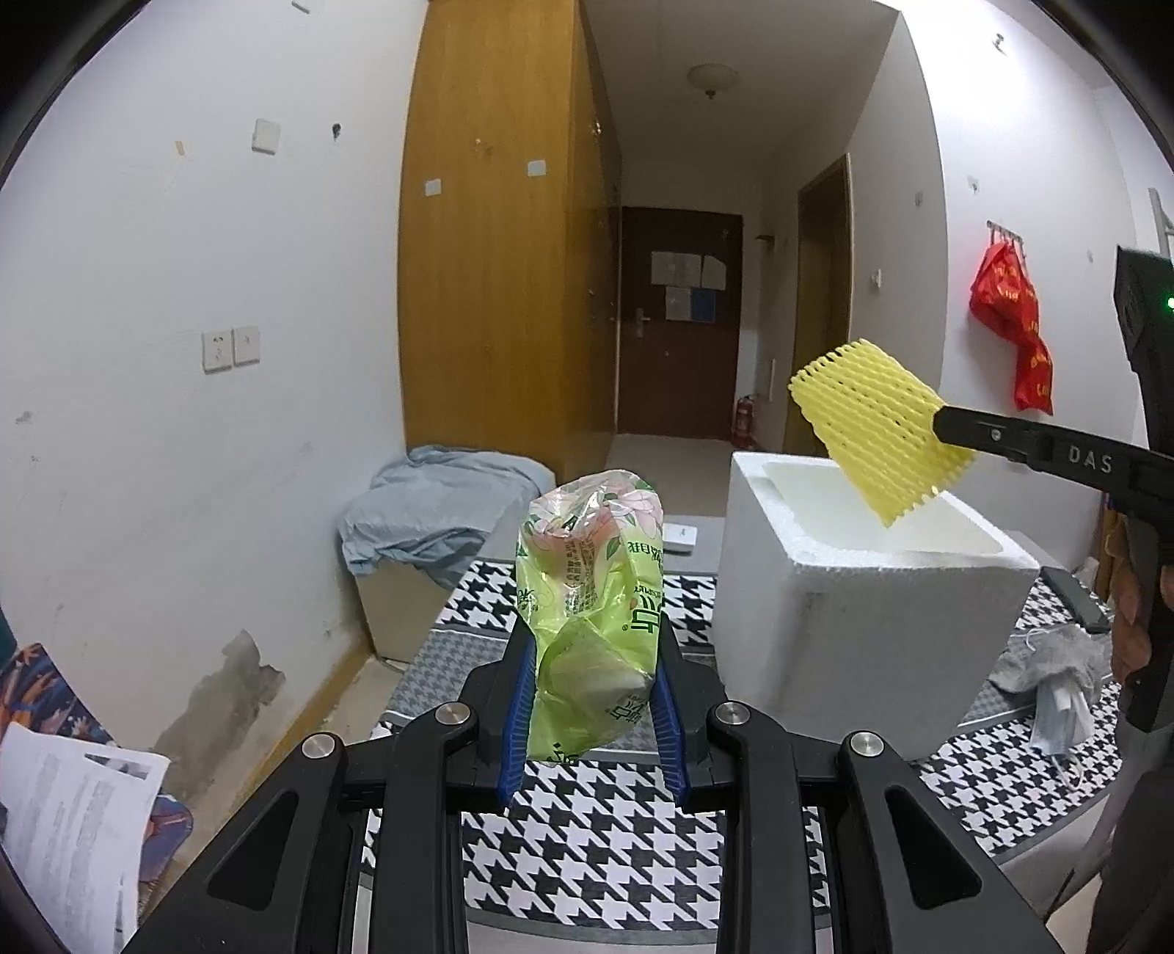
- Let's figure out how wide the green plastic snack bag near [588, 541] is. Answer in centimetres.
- About 3.6 cm
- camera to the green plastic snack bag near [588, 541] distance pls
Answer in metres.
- About 0.124 m
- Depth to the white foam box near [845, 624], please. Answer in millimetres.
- About 184 mm
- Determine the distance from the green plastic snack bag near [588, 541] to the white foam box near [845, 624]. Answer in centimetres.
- About 14.2 cm
